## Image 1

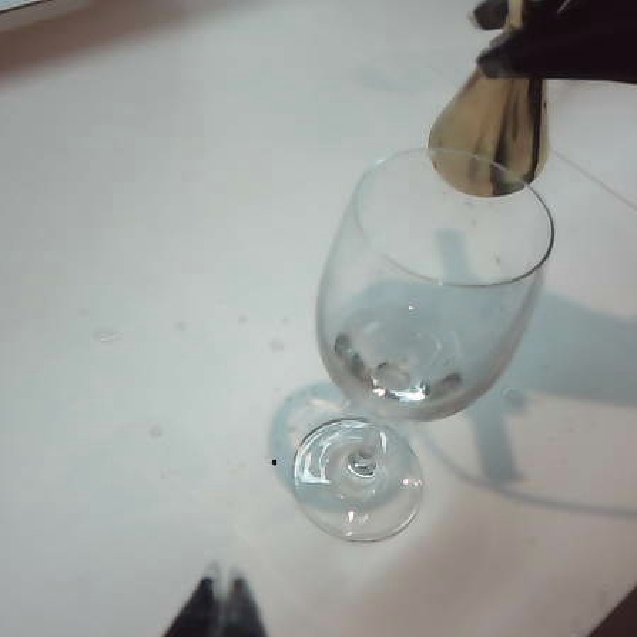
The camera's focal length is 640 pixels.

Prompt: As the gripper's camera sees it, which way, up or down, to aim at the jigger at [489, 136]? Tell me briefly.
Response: Direction: up.

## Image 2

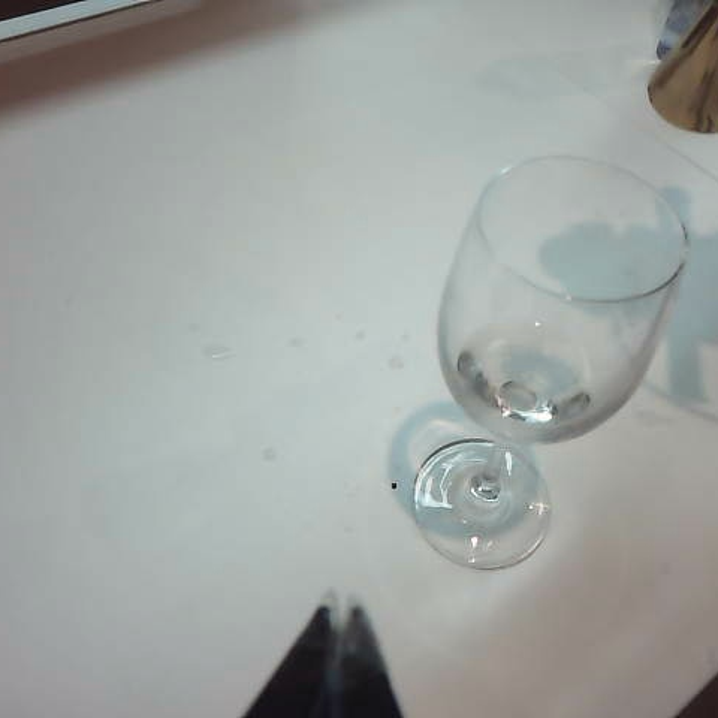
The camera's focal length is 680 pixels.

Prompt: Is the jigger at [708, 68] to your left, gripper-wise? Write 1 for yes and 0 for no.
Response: 0

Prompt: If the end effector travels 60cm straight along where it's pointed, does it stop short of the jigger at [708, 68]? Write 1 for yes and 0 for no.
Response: 0

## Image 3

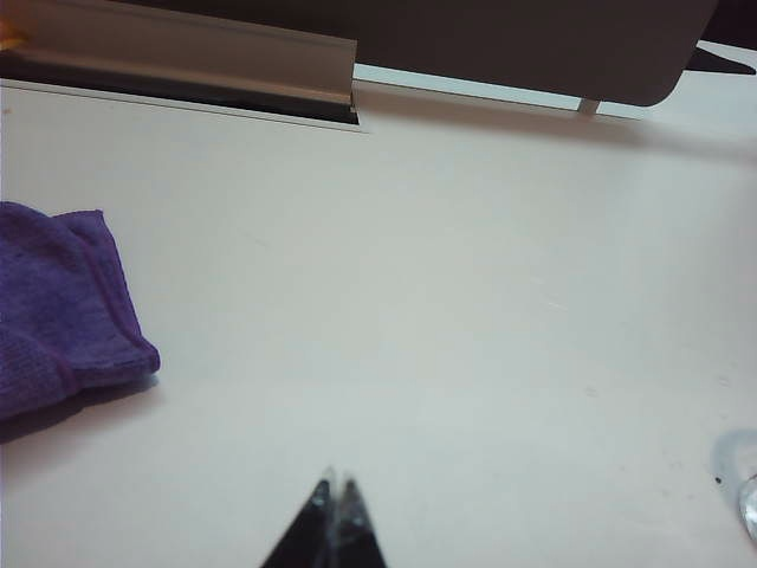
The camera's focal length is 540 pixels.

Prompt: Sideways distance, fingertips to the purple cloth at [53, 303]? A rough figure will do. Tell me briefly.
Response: Just about 16cm left.

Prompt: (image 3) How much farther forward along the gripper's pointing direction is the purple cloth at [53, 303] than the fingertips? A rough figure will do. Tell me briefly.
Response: Approx. 16cm.

